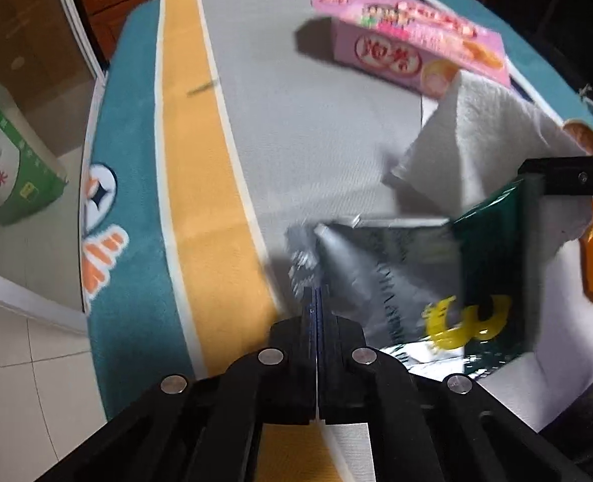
Q: how far away is the spot at pixel (316,218) from the spot at pixel (173,266)
(Unit: cm) Round it. Leave out the unit.
A: 9
Q: What's the distance to the spot at pixel (377,187) from the camera position (cm)? Round it. Leave out the unit.
A: 19
Q: Tell me how far into the scene the spot at pixel (316,218) sits, measured from the camera. (Unit: cm) Round it. Leave out the unit.
A: 18
Q: For this image, is the camera closer to the spot at pixel (125,207) or not, when compared with the spot at pixel (185,334)?
A: Nope
